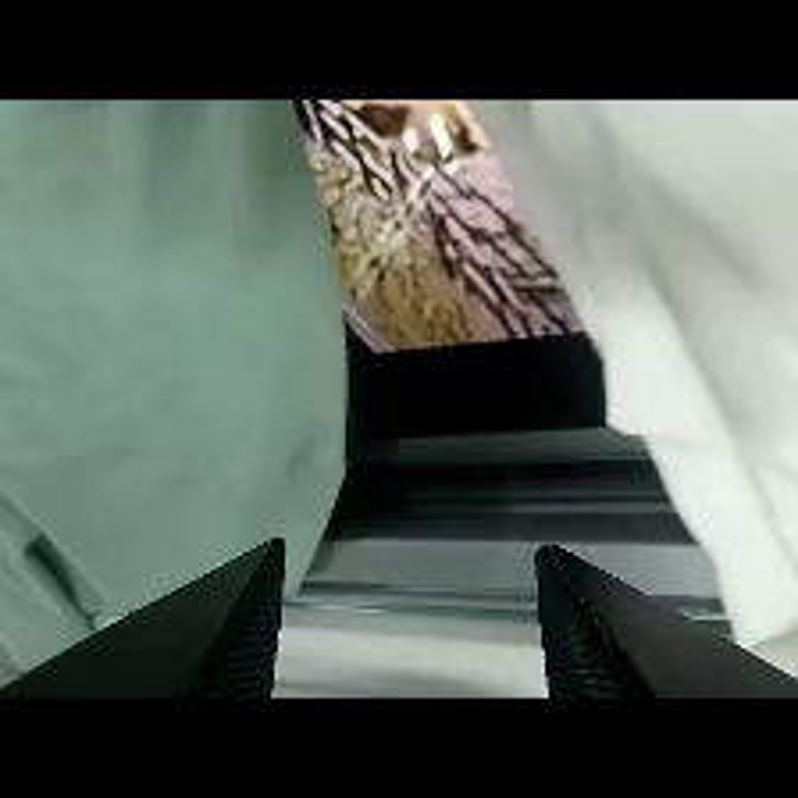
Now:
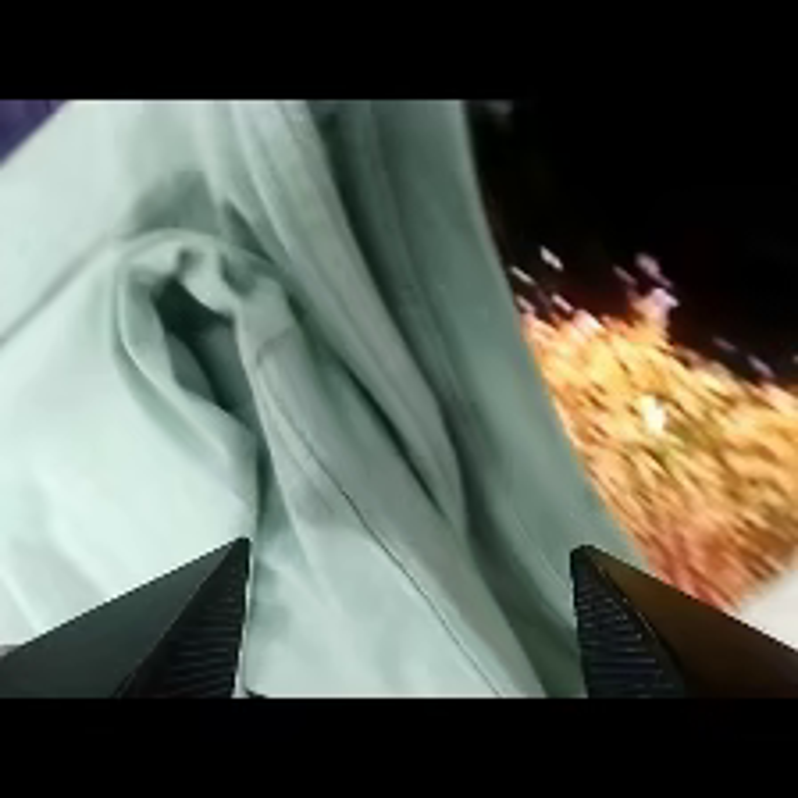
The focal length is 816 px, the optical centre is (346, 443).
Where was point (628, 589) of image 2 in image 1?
on the gripper
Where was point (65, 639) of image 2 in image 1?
on the gripper
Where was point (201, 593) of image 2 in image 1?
on the gripper
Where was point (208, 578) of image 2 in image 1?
on the gripper
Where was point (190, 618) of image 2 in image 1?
on the gripper
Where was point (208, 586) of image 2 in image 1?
on the gripper
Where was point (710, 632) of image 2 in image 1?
on the gripper
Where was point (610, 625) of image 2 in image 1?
on the gripper
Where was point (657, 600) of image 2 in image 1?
on the gripper
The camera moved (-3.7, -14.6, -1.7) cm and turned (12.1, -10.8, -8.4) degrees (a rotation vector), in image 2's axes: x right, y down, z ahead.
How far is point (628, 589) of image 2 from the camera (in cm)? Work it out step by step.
In image 1: it moves with the camera, so can't triangulate
Estimated depth ≈ 13.7 cm
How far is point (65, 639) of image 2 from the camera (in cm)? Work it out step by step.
In image 1: it moves with the camera, so can't triangulate
Estimated depth ≈ 11.5 cm
